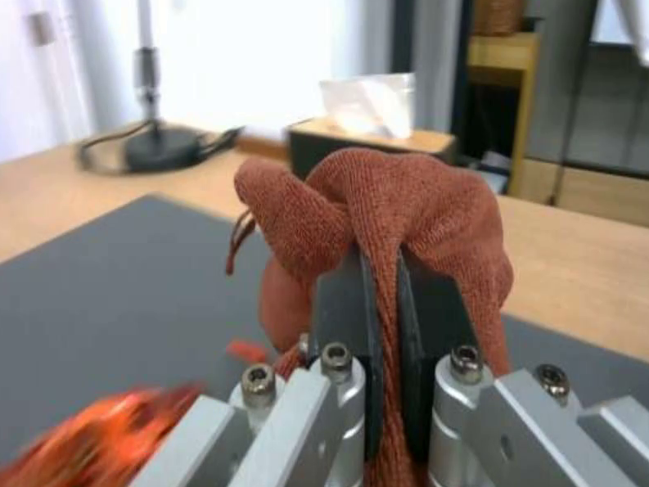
Along the viewing direction, how far away is the surface at x=391, y=200? Answer in inches. Leave out the unit.
5.4
From this vantage point, how far off is the surface at x=462, y=228? Answer in inches. Leave out the unit.
5.3
What is the Euclidean distance between the surface at x=462, y=228 and the surface at x=92, y=179? Answer in inches. Leave out the unit.
28.2
I'd like the distance from the camera to the surface at x=92, y=187. Answer in inches. Leave out the unit.
26.3
